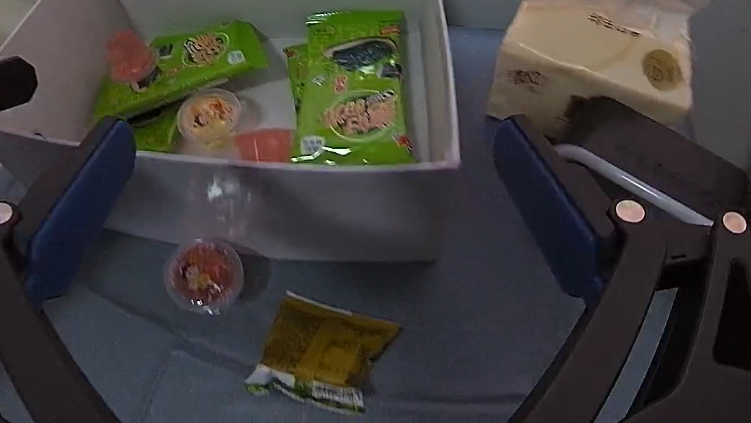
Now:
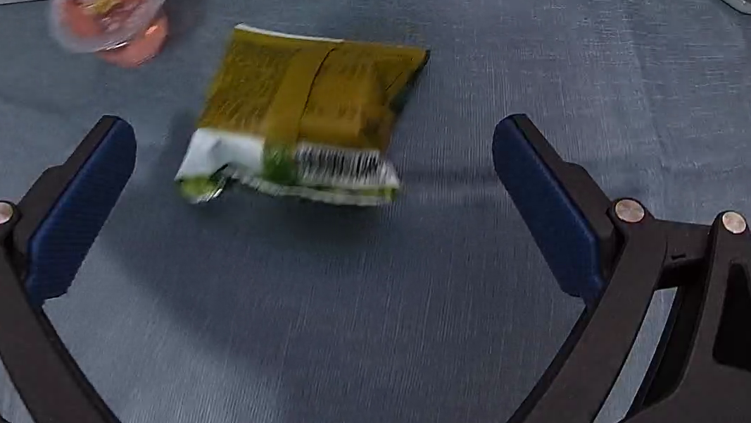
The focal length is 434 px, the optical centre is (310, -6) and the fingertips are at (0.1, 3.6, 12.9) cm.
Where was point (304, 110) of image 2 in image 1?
[318, 365]
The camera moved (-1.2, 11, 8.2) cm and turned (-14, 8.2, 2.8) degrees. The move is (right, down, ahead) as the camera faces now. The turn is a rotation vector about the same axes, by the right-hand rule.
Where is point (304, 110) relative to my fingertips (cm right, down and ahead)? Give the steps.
Match in image 1: (318, 365)
Lens distortion: too large to triangulate
Estimated depth ≈ 11.6 cm
Right of the camera = (x - centre x) · depth / focal length = (304 - 310) · 11.6 / 434 = -0.2 cm
Down from the camera = (y - centre y) · depth / focal length = (110 - (-6)) · 11.6 / 434 = 3.1 cm
Offset = (right, down, depth) - fingertips = (-0.2, 3.1, 11.6) - (0.1, 3.6, 12.9) = (-0.3, -0.5, -1.3) cm
Is that point where the fingertips would close? yes
